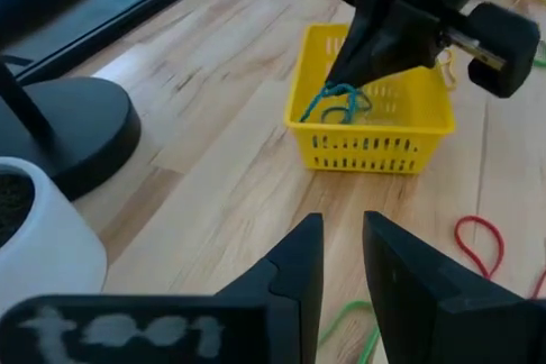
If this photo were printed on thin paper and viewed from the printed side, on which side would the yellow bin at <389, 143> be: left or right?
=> right
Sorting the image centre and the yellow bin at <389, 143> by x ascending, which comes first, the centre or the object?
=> the centre
